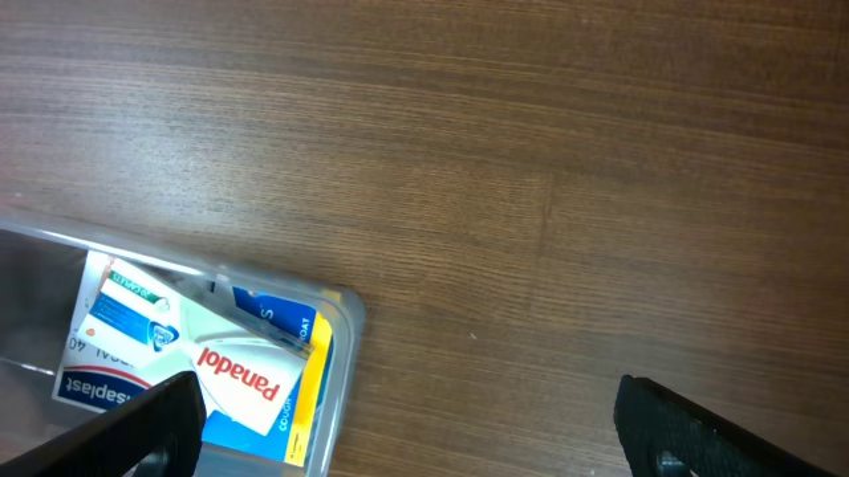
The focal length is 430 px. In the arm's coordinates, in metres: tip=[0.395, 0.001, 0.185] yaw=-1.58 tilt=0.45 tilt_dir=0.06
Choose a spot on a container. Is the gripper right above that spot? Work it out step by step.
Container: pixel (45, 240)
Where the gripper would land: (431, 294)
Gap right in the image ≈ -0.282 m
Gap up in the image ≈ 0.034 m
Image right, in the arm's axes = (cos(yaw), sin(yaw)) = (cos(-1.58), sin(-1.58)) = (-0.009, -1.000)
Image up, in the arm's axes = (-sin(yaw), cos(yaw)) = (1.000, -0.009)
Move = gap right × image right + gap up × image up = -0.282 × (-0.009, -1.000) + 0.034 × (1.000, -0.009) = (0.037, 0.282) m
New position = tip + move = (0.395, 0.001) + (0.037, 0.282) = (0.432, 0.283) m
Distance to move = √(0.037² + 0.282²) = 0.284 m
Lined up (within 0.02 m)? 0.284 ≥ 0.02, so no
